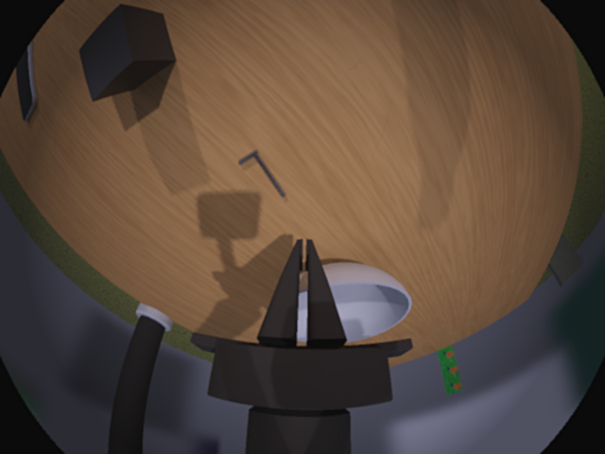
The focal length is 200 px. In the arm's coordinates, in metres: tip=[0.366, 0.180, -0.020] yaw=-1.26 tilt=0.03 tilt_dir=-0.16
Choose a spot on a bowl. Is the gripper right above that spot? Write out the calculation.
Bowl: pixel (359, 300)
Going straight down, the gripper lands at: (304, 217)
Offset right in the picture ≈ 0.073 m
Offset up in the picture ≈ -0.123 m
Picture right, in the arm's axes = (cos(yaw), sin(yaw)) = (cos(-1.26), sin(-1.26)) = (0.306, -0.952)
Picture up, in the arm's axes = (-sin(yaw), cos(yaw)) = (0.952, 0.306)
Move = offset right * picture right + offset up * picture up = 0.073 * (0.306, -0.952) + (-0.123) * (0.952, 0.306) = (-0.095, -0.107) m
Target = tip + move = (0.366, 0.180) + (-0.095, -0.107) = (0.271, 0.073) m
Distance to move = sqrt((-0.095)^2 + (-0.107)^2) = 0.143 m
Lined up (within 0.02 m)? 0.143 >= 0.02, so no
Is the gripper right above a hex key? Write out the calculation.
Hex key: pixel (265, 168)
Going straight down, the gripper lands at: (304, 217)
Offset right in the picture ≈ -0.029 m
Offset up in the picture ≈ 0.045 m
Picture right, in the arm's axes = (cos(yaw), sin(yaw)) = (cos(-1.26), sin(-1.26)) = (0.306, -0.952)
Picture up, in the arm's axes = (-sin(yaw), cos(yaw)) = (0.952, 0.306)
Move = offset right * picture right + offset up * picture up = -0.029 * (0.306, -0.952) + 0.045 * (0.952, 0.306) = (0.034, 0.041) m
Target = tip + move = (0.366, 0.180) + (0.034, 0.041) = (0.400, 0.221) m
Distance to move = sqrt(0.034^2 + 0.041^2) = 0.053 m
Lined up (within 0.02 m)? 0.053 >= 0.02, so no
